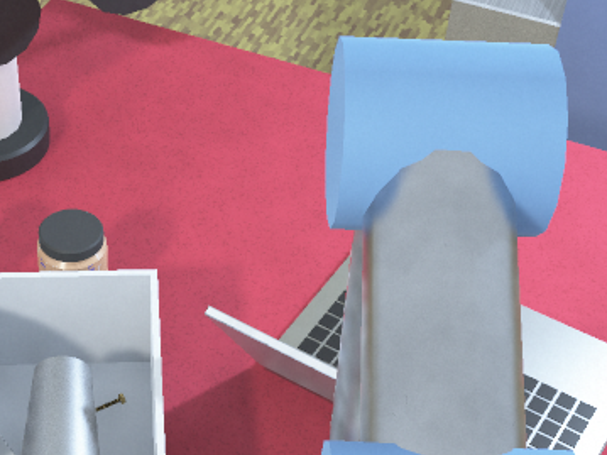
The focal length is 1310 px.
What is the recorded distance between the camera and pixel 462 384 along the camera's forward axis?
2.000 feet

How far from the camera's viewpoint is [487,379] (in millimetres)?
615

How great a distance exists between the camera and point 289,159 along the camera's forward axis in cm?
146.0

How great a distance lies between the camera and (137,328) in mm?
1194

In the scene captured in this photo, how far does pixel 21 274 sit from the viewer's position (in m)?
1.135

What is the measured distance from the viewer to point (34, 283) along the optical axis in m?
1.139

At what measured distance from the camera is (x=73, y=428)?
1.038 m

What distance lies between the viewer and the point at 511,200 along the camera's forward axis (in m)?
0.681
